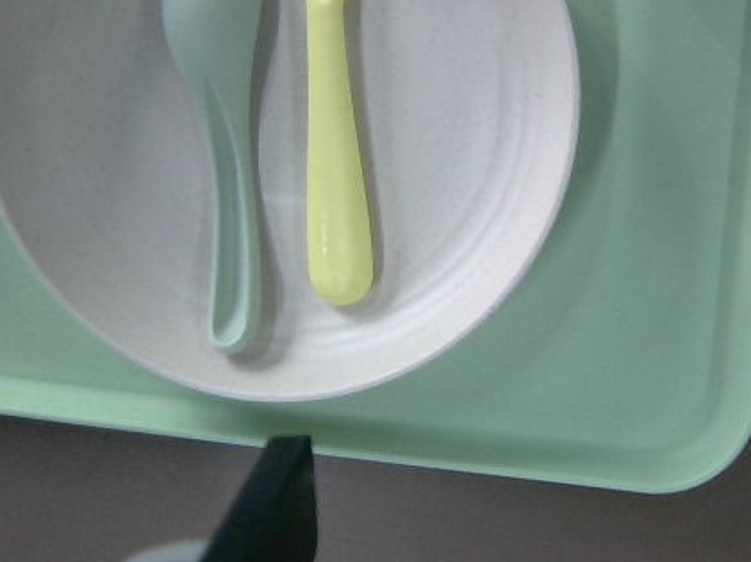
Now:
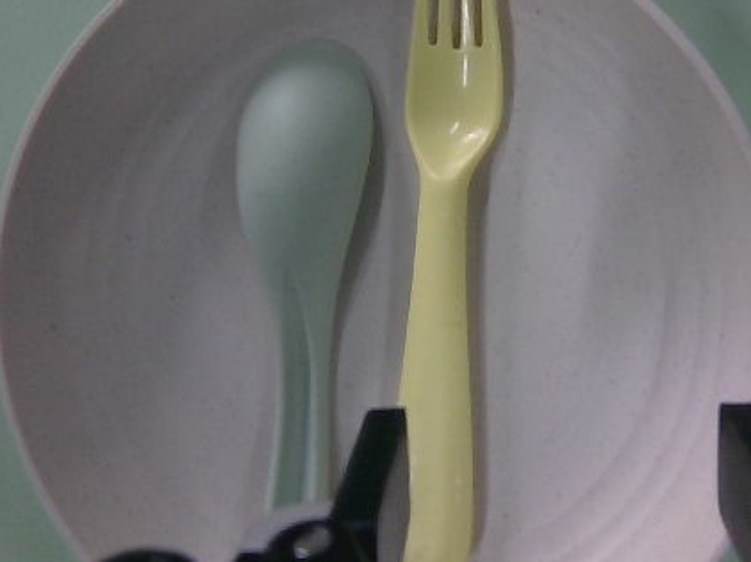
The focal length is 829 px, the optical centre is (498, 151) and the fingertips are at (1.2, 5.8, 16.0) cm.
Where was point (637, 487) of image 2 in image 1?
[491, 216]
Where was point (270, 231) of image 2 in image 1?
[191, 52]
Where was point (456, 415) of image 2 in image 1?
[352, 180]
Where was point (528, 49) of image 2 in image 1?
out of view
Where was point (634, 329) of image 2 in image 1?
[478, 103]
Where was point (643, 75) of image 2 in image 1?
out of view
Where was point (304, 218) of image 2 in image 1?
[217, 41]
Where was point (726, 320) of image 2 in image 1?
[541, 84]
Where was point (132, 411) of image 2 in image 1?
[99, 212]
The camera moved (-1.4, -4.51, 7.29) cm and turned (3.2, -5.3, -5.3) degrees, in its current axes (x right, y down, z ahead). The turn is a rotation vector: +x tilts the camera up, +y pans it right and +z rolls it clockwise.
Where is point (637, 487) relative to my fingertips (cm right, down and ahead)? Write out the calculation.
Same point in image 1: (491, 216)
Lens distortion: small
Without the rotation = (491, 216) rotated by (-3.2, 5.3, 5.3) degrees = (560, 266)
Parallax in y = 266 - 487 = -221 px
Pixels from centre = 266 - 151 = 115 px
Depth = (focal length * move down - pixels from centre * move ahead) / parallax = (829 * (-4.51) - 115 * 7.29) / (-221) = (-3738.79 - 838.35) / (-221) = -4577.14 / (-221) = 20.7 cm
Right of the camera = (x - centre x) * depth / focal length = (637 - 498) * 20.7 / 829 = 3.5 cm
Down from the camera = (y - centre y) * depth / focal length = (487 - 151) * 20.7 / 829 = 8.4 cm
Offset = (right, down, depth) - fingertips = (3.5, 8.4, 20.7) - (1.2, 5.8, 16.0) = (2.3, 2.6, 4.7) cm
Would closing now pinch that exact spot? no
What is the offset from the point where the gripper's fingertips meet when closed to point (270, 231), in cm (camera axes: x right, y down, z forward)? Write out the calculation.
Same point in image 1: (191, 52)
Lens distortion: small
Without the rotation = (191, 52) rotated by (-3.2, 5.3, 5.3) degrees = (285, 77)
Parallax in y = 77 - 231 = -154 px
Pixels from centre = 77 - 151 = -74 px
Depth = (focal length * move down - pixels from centre * move ahead) / parallax = (829 * (-4.51) - (-74) * 7.29) / (-154) = (-3738.79 - (-539.46)) / (-154) = -3199.33 / (-154) = 20.8 cm
Right of the camera = (x - centre x) * depth / focal length = (270 - 498) * 20.8 / 829 = -5.7 cm
Down from the camera = (y - centre y) * depth / focal length = (231 - 151) * 20.8 / 829 = 2.0 cm
Offset = (right, down, depth) - fingertips = (-5.7, 2.0, 20.8) - (1.2, 5.8, 16.0) = (-6.9, -3.8, 4.8) cm
Would closing now pinch that exact spot? no
